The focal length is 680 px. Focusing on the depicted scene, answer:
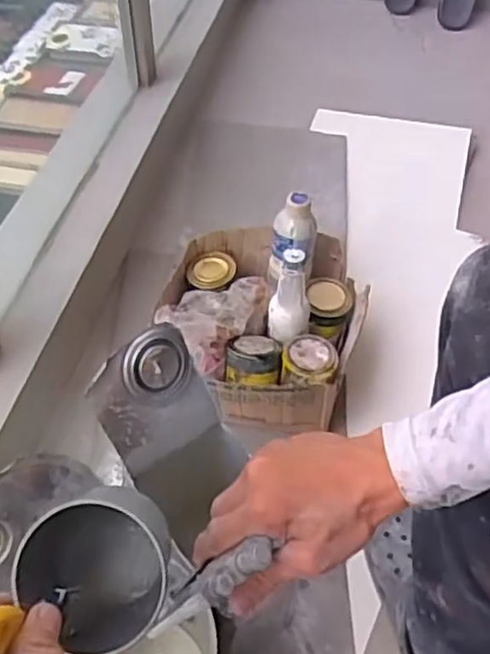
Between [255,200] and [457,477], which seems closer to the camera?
[457,477]

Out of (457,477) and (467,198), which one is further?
(467,198)

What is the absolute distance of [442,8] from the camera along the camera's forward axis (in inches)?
65.15

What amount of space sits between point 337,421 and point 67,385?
0.414 metres

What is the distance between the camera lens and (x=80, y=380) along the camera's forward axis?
40.43 inches

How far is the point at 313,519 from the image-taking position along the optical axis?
0.411 m

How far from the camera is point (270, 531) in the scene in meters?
0.412

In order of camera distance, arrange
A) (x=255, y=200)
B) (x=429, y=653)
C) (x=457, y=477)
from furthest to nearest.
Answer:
(x=255, y=200), (x=429, y=653), (x=457, y=477)

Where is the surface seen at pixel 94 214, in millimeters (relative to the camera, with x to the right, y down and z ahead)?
(-242, -180, 1075)

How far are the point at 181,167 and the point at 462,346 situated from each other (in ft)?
2.601

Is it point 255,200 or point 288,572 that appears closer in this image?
point 288,572

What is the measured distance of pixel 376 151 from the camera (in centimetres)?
135.3

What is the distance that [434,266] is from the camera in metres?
1.449

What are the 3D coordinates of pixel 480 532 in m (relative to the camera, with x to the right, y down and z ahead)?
(0.193, 0.168, 0.569)

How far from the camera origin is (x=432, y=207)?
1404 millimetres

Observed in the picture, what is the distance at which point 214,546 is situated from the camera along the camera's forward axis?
440 millimetres

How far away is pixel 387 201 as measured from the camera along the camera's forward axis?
1.403 metres

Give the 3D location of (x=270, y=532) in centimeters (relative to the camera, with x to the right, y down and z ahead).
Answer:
(1.5, 12.4, 41.2)

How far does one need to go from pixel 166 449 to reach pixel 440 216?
988 mm

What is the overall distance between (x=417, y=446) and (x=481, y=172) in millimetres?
1071

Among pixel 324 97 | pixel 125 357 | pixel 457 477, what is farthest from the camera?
pixel 324 97

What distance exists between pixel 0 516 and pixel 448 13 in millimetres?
1628

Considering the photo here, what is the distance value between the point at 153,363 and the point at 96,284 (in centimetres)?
52.6
